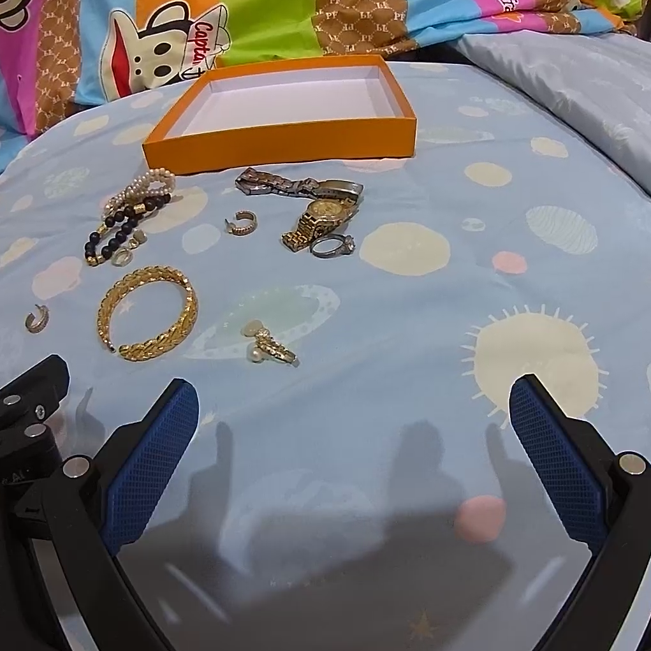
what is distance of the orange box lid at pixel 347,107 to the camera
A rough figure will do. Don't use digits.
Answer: thirty-six centimetres
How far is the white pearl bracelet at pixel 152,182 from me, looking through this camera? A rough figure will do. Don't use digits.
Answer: twenty-four centimetres
